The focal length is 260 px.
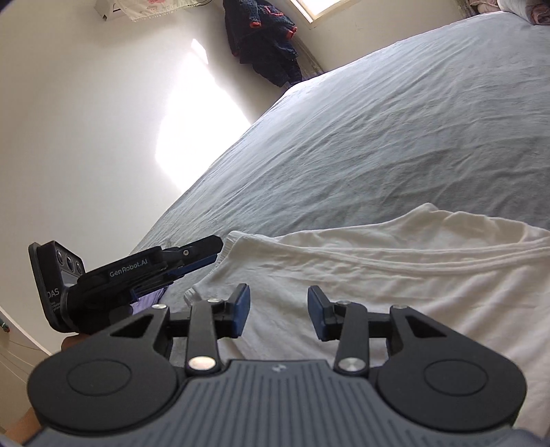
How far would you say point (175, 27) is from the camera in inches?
63.85

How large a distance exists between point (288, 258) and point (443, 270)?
162 millimetres

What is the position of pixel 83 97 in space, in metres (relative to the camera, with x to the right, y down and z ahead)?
(-1.266, -0.854, 1.147)

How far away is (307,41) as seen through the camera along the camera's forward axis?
212.5 cm

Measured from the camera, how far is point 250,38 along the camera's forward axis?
1.919 metres

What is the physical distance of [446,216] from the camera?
0.655 feet

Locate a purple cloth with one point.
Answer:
(148, 299)

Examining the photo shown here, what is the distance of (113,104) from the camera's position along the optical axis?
1305mm

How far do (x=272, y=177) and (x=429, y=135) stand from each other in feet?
1.145

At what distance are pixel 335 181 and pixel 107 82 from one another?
179.7 centimetres

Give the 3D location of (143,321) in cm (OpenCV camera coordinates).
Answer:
(-4.8, 3.3, 7.8)

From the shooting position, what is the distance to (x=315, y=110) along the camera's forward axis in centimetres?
82.7

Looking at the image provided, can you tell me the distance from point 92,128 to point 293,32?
6.308 ft

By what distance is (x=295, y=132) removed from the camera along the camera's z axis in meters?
0.744

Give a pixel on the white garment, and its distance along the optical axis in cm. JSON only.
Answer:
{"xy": [395, 275], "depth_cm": 17.7}

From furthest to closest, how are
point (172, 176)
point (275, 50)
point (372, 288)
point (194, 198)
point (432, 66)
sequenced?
point (275, 50), point (172, 176), point (194, 198), point (432, 66), point (372, 288)

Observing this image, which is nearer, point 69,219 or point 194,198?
point 194,198

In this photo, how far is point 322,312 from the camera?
0.099 metres

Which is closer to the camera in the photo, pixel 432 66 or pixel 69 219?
pixel 432 66
